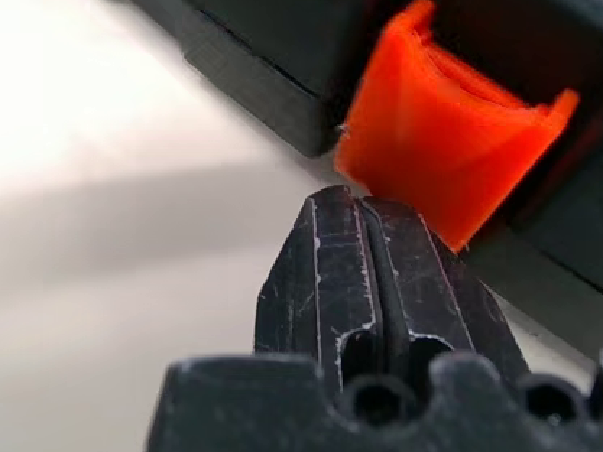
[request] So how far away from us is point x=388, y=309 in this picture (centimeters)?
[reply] 6.6 centimeters
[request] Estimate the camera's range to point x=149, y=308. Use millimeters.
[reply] 106 millimeters
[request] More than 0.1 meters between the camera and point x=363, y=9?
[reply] no
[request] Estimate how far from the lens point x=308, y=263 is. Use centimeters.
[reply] 7.1 centimeters
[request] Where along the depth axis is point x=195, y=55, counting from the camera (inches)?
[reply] 5.0 inches
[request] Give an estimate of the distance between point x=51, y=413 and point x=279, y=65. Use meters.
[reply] 0.073 meters
